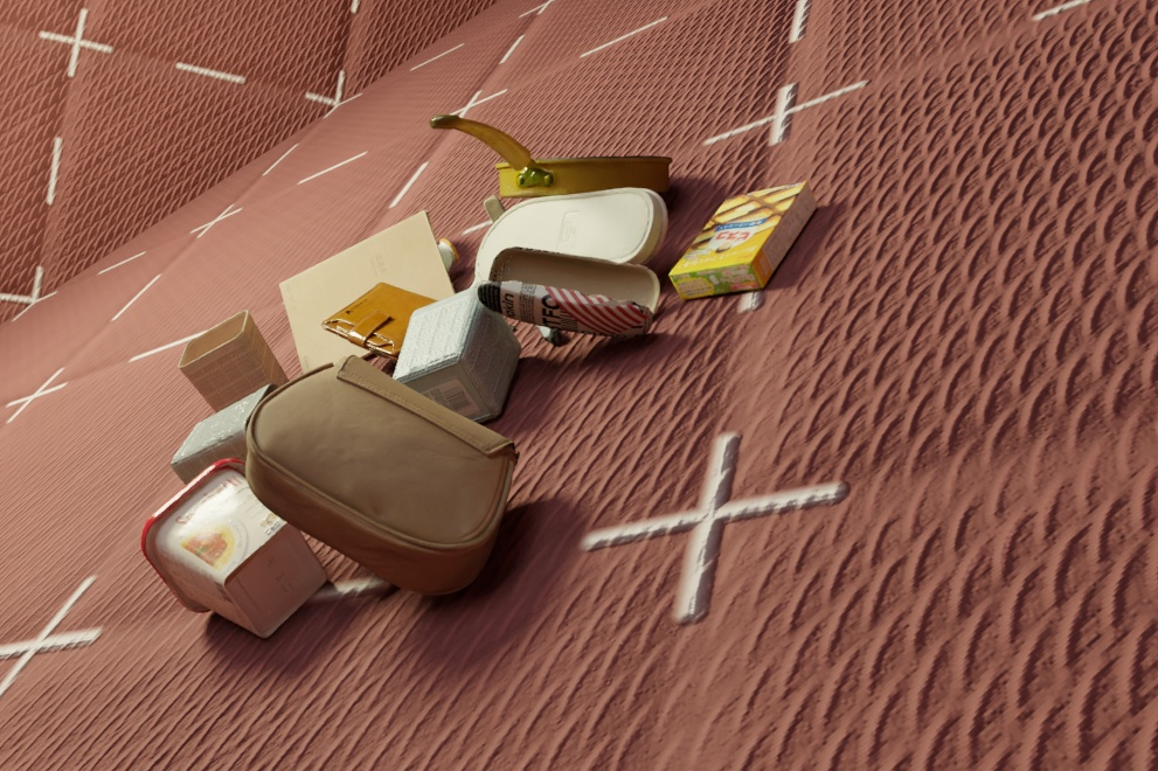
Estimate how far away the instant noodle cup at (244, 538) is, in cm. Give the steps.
Endpoints: (176, 494), (285, 622)
True size ≈ 14.2 cm
Size in the image = √((285 - 176)² + (622 - 494)²) = 168 px
Focal length ≈ 1070 px
Distance from the camera = focal length × true size / size in the image = 1070 × 14.2 / 168 = 90.4 cm
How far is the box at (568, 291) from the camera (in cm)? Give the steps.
Endpoints: (477, 286), (655, 313)
True size ≈ 16.5 cm
Size in the image = √((655 - 477)² + (313 - 286)²) = 180 px
Distance from the camera = focal length × true size / size in the image = 1070 × 16.5 / 180 = 98.1 cm
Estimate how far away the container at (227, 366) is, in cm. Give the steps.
Endpoints: (192, 385), (267, 342)
True size ≈ 10.4 cm
Size in the image = √((267 - 192)² + (385 - 342)²) = 86 px
Distance from the camera = focal length × true size / size in the image = 1070 × 10.4 / 86 = 129.4 cm
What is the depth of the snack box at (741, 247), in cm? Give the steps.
Endpoints: (678, 295), (806, 182)
True size ≈ 15.8 cm
Size in the image = √((806 - 678)² + (295 - 182)²) = 171 px
Distance from the camera = focal length × true size / size in the image = 1070 × 15.8 / 171 = 98.9 cm
